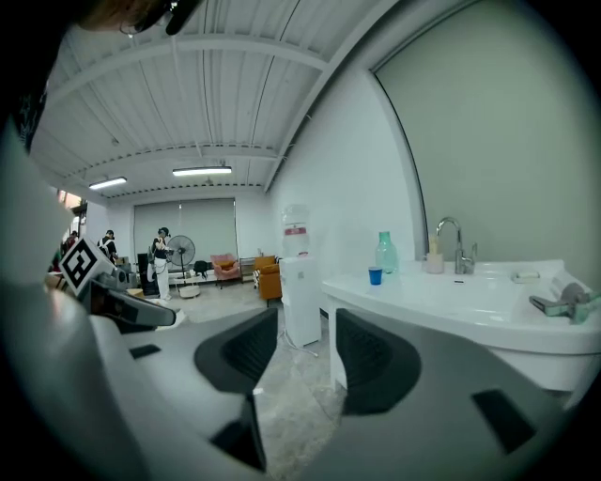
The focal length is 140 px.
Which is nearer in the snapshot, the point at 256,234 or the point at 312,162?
the point at 312,162

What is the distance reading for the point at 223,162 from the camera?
2.782 metres

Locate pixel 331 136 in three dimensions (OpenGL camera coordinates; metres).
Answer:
(0.302, 1.086, -1.305)

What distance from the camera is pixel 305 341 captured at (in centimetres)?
118.6

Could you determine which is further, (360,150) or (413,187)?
(360,150)

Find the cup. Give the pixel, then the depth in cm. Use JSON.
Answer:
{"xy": [375, 275], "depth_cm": 58.4}

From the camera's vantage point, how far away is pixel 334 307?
63.4 cm

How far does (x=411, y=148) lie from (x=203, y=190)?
4974 millimetres

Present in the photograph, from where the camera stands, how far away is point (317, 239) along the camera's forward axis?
1.758 meters

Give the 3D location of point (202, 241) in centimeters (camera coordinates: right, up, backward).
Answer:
(-302.2, -9.2, -372.4)

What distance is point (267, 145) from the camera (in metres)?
2.516

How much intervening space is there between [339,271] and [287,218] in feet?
2.372

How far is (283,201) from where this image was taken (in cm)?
300.6

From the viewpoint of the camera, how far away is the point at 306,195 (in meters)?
1.960

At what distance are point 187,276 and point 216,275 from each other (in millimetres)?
750

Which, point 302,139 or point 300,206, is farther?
point 302,139

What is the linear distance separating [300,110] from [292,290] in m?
2.178

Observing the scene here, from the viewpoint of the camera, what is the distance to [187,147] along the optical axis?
200.1cm
